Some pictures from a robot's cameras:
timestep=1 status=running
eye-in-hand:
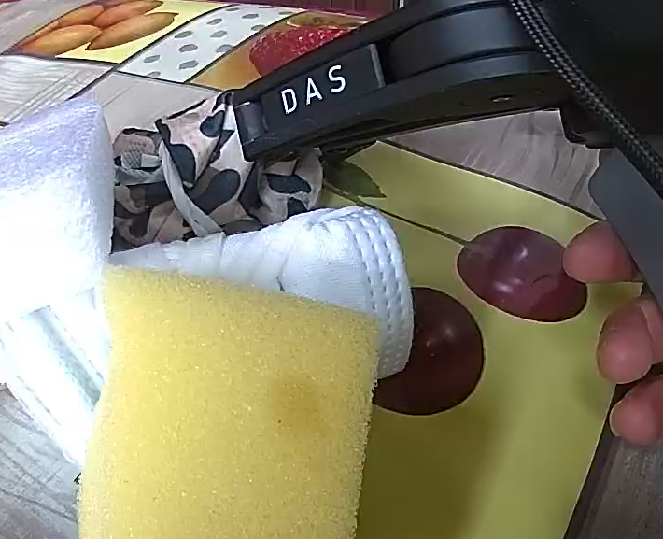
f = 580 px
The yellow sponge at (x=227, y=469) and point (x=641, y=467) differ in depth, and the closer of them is the yellow sponge at (x=227, y=469).
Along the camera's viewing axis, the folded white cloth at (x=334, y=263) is 109mm out.
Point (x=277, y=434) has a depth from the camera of 78mm.
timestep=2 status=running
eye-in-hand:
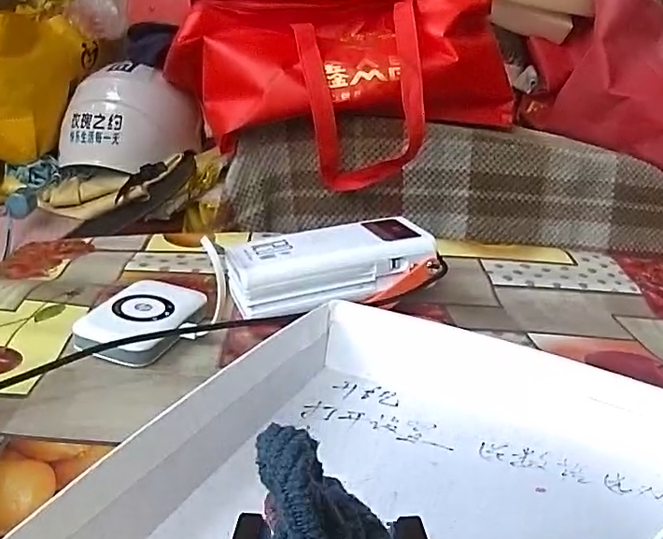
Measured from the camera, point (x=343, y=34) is 646mm away.
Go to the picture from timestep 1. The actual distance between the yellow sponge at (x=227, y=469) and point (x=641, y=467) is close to 101mm.
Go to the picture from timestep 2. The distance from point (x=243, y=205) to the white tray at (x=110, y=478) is 542mm.
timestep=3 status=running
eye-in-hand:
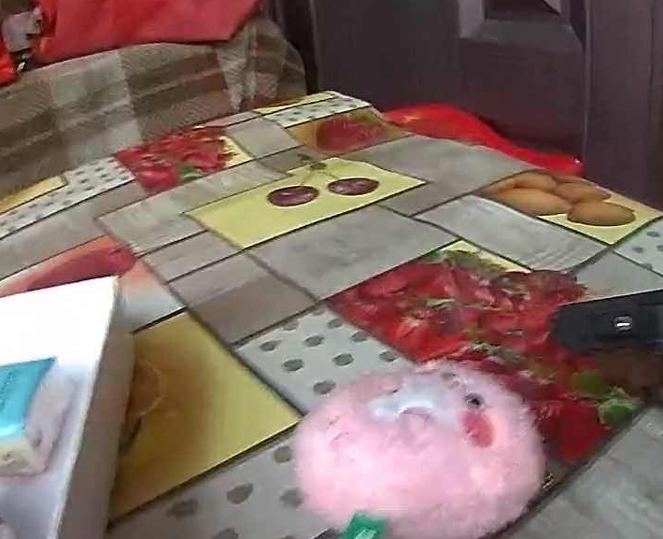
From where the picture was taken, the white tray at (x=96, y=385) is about 184mm away.
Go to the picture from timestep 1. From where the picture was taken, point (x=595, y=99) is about 76mm away.
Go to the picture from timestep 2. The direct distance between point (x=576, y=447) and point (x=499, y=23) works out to 702mm.
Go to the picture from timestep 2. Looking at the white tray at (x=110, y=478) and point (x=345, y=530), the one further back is the white tray at (x=110, y=478).
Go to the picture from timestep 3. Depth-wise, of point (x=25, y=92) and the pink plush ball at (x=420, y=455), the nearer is the pink plush ball at (x=420, y=455).
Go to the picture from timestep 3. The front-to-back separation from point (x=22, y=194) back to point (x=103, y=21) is 138mm.
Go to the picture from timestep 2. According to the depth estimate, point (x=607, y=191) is 686mm from the camera.
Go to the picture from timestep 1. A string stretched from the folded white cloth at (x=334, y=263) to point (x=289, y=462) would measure 43mm.
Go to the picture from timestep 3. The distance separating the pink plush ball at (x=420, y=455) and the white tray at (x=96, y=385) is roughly 113mm.
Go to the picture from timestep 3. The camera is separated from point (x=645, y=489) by 167mm.
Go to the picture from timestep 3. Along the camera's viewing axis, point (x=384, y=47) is 874mm out.
